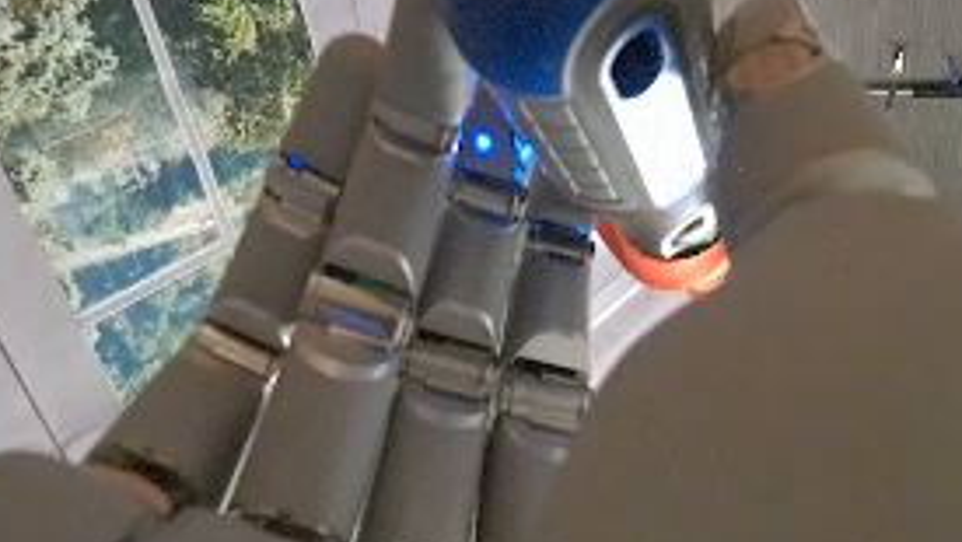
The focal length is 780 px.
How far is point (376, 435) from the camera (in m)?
0.111
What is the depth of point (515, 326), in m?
0.127
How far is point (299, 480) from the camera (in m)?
0.102
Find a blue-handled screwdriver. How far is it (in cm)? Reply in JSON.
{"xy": [585, 40], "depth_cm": 8.9}
